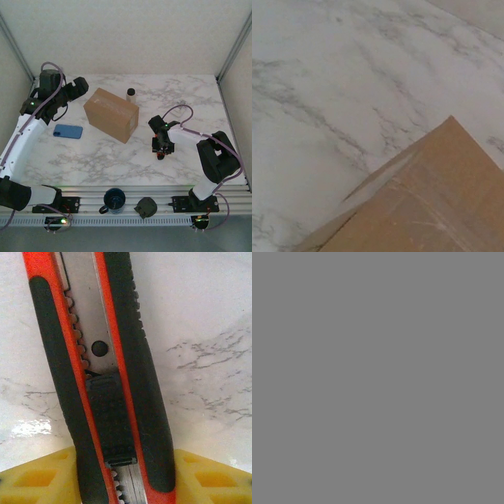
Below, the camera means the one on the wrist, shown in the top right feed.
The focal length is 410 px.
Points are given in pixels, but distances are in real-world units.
The straight-line distance between point (289, 174) and point (423, 34) is 10 in.
The distance between the camera and point (288, 90) comes out to 17 in.
The camera is separated from point (480, 40) by 22 in.
The distance between the camera and point (423, 34) comes out to 21 in.
The estimated depth of point (385, 141) from the camera is 18 in.
The range from the camera to point (502, 14) is 21 in.
Point (501, 22) is at a depth of 22 in.
The distance from the camera to point (289, 174) is 16 in.
